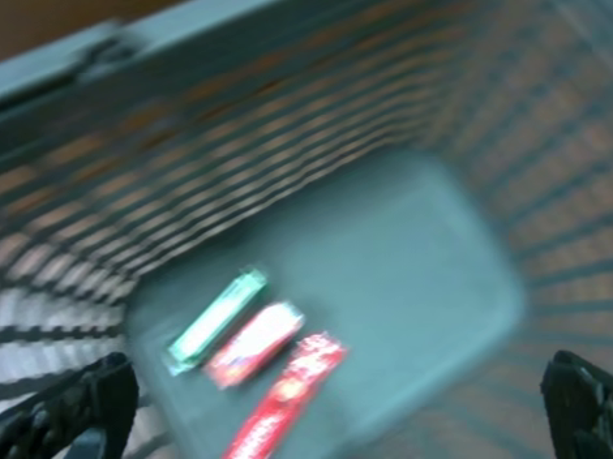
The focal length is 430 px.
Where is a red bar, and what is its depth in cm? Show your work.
Pixel: (294, 390)
Endpoints: (268, 391), (299, 414)
Apparent size = √((299 − 268)² + (414 − 391)²) = 39 px
Real size ≈ 3.4 cm
Depth = focal length × real size ÷ apparent size = 430 × 3.4 ÷ 39 = 37.5 cm
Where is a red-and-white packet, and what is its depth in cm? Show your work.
Pixel: (254, 342)
Endpoints: (241, 329), (268, 359)
Apparent size = √((268 − 241)² + (359 − 329)²) = 40 px
Real size ≈ 3.4 cm
Depth = focal length × real size ÷ apparent size = 430 × 3.4 ÷ 40 = 36.5 cm
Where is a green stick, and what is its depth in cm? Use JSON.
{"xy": [214, 320], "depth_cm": 36.3}
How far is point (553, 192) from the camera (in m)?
0.339
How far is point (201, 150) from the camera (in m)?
0.277
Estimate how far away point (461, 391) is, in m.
0.373
